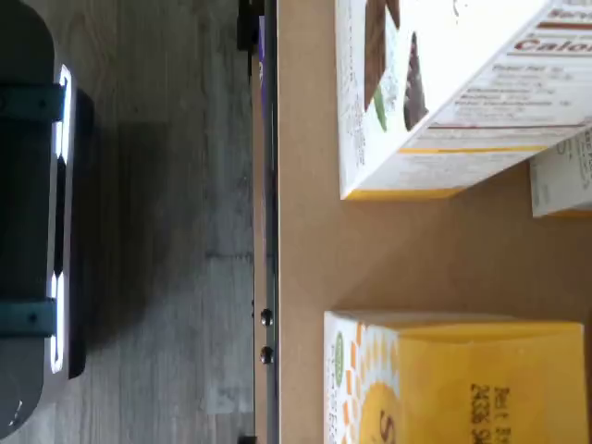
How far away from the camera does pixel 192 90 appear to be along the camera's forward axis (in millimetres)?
1002

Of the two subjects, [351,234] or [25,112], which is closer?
[351,234]

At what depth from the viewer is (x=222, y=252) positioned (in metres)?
0.977

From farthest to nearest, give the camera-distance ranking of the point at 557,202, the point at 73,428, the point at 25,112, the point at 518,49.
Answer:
the point at 73,428 > the point at 25,112 > the point at 557,202 > the point at 518,49

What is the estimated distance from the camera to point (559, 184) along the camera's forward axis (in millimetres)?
247

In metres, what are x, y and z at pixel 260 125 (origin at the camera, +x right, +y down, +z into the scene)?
(-0.072, -0.177, 0.922)

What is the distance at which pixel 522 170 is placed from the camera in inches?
10.78

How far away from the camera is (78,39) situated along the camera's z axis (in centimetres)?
99.3

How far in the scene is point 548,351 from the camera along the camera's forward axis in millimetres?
127

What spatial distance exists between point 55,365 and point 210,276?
0.350m

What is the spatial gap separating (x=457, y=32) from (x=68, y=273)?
2.224ft

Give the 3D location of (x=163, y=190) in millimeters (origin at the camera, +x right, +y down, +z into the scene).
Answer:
(-246, -73, 977)

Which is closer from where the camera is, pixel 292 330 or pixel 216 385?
pixel 292 330

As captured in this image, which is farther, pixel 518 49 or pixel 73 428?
pixel 73 428

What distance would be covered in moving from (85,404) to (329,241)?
81.2 cm

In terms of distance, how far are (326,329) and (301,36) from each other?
0.461 ft

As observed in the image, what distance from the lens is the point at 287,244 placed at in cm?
25.9

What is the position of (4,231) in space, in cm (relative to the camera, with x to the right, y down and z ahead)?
(-33.3, 0.0, 62.5)

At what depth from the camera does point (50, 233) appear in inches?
25.08

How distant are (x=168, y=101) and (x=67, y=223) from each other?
0.369 m

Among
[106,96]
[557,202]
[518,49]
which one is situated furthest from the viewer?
[106,96]

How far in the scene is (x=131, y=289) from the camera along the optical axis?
3.126 feet

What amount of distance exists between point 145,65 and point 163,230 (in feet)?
0.978
